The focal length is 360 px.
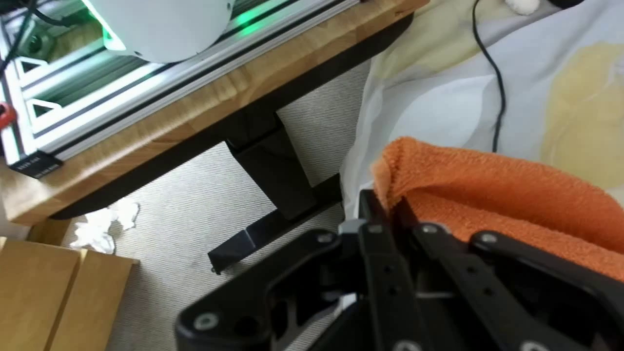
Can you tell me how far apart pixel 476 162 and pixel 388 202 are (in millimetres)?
46

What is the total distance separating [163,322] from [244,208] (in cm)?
43.7

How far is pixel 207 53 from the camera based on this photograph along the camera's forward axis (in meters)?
0.436

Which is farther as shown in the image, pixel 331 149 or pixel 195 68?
pixel 331 149

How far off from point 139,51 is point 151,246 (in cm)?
95.5

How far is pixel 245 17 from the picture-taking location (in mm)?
450

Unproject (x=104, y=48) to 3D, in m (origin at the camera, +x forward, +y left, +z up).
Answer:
(0.444, 0.260, 0.160)

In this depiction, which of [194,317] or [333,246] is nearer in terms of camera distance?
[194,317]

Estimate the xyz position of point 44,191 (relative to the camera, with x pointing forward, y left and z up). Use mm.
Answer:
(425, 321, -18)

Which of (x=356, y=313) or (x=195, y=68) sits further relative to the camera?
(x=195, y=68)

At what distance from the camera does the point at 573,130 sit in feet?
1.444

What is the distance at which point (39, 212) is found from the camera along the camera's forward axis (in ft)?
1.420

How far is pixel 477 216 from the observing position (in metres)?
0.166

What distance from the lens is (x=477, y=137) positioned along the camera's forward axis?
45.8 centimetres

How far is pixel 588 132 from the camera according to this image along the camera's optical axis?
1.429 feet

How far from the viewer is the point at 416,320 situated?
0.250 ft

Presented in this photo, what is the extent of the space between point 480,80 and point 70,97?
52.6cm

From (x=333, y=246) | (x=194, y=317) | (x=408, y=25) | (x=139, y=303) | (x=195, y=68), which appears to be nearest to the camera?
(x=194, y=317)

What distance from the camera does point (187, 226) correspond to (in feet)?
4.044

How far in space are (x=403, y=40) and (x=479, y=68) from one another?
12.2 centimetres

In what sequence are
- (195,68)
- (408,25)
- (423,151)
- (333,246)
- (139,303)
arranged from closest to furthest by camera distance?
(333,246)
(423,151)
(195,68)
(408,25)
(139,303)

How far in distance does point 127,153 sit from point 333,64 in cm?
29.1

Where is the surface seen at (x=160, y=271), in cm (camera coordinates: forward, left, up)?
(119.2, 51.2, -31.4)
